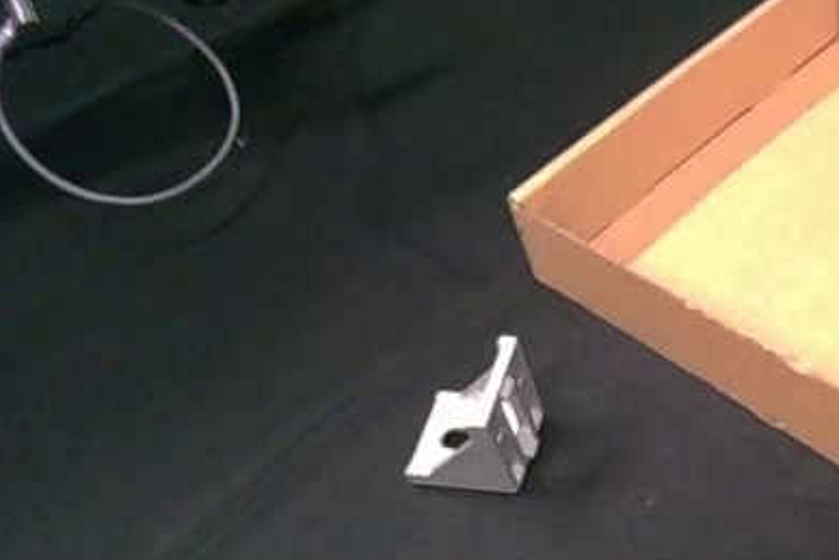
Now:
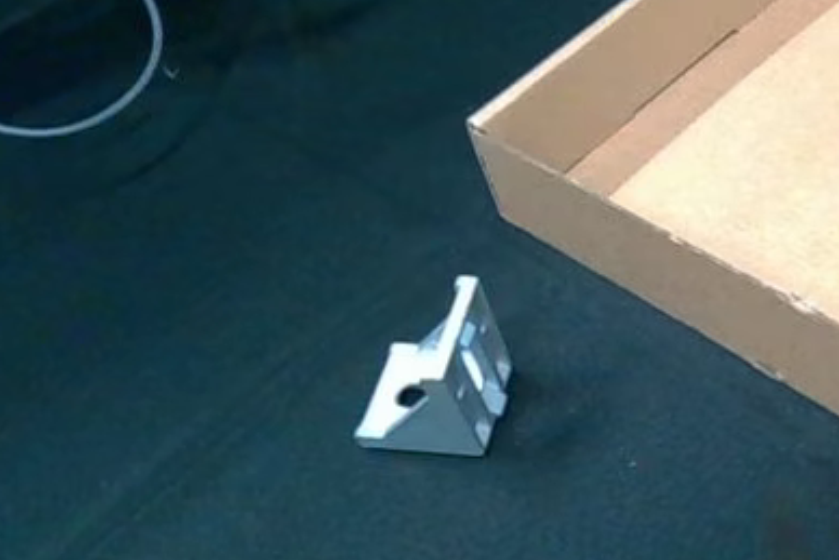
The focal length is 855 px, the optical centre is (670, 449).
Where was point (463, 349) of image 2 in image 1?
[503, 400]
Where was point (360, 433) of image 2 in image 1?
[409, 471]
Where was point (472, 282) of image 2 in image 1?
[512, 341]
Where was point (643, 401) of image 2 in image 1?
[659, 446]
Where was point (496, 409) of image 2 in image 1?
[529, 452]
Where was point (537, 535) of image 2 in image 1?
out of view
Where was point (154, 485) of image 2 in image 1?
[226, 514]
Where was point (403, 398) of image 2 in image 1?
[447, 440]
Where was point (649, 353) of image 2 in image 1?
[666, 403]
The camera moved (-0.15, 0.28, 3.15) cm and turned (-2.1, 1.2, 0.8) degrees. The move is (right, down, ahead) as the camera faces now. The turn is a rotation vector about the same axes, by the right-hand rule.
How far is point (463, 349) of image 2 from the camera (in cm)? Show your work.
In image 1: (503, 400)
Lens distortion: small
With the camera's turn undone = (503, 400) rotated by (2.1, -1.2, -0.8) degrees = (483, 371)
Disparity in y = 371 - 349 = 22 px
Pixels from centre = 371 - 449 = -78 px
Depth = (focal length * move down - pixels from centre * move ahead) / disparity = (855 * 0.28 - (-78) * 3.15) / 22 = (239.4 - (-245.7)) / 22 = 485.1 / 22 = 22.1 cm
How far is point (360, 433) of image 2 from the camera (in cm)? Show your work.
In image 1: (409, 471)
Lens distortion: small
With the camera's turn undone = (409, 471) rotated by (2.1, -1.2, -0.8) degrees = (390, 443)
Disparity in x = 390 - 360 = 30 px
Pixels from centre = 390 - 670 = -280 px
Depth = (focal length * move right - pixels from centre * move ahead) / disparity = (855 * (-0.15) - (-280) * 3.15) / 30 = (-128.25 - (-882)) / 30 = 753.75 / 30 = 25.1 cm
